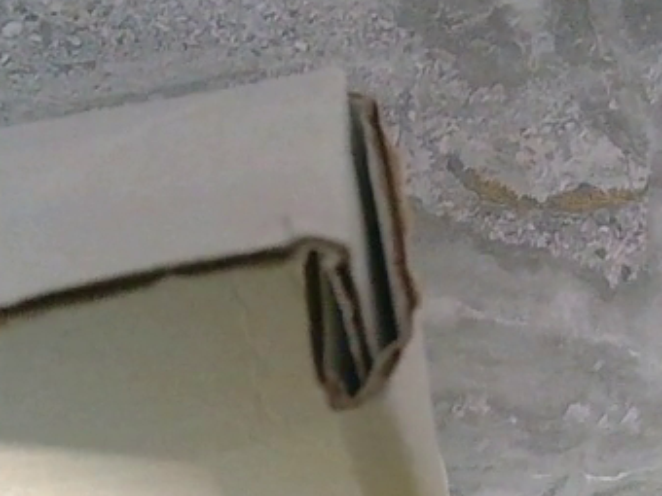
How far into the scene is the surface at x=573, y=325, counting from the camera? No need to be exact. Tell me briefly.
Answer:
15 centimetres from the camera.
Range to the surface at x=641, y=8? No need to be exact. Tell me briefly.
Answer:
Somewhere near 14 centimetres.
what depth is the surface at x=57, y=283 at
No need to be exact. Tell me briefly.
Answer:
Close to 12 centimetres.
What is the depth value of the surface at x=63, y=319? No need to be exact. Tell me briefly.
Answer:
Depth: 13 centimetres.
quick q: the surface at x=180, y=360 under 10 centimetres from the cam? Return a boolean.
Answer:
False
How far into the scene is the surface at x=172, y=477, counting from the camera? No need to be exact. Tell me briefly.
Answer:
Roughly 13 centimetres.
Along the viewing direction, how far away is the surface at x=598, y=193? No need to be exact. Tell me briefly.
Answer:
Maybe 15 centimetres.
